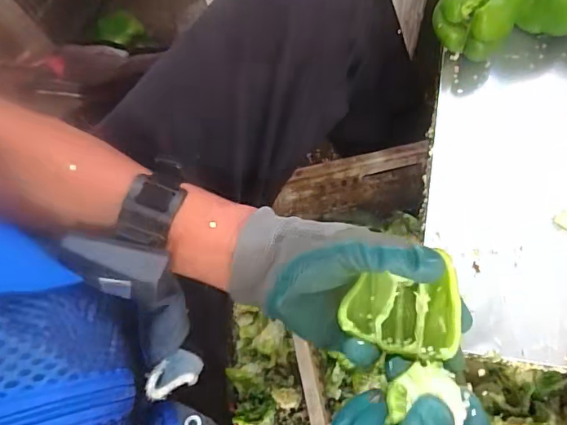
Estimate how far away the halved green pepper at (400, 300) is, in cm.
33.7
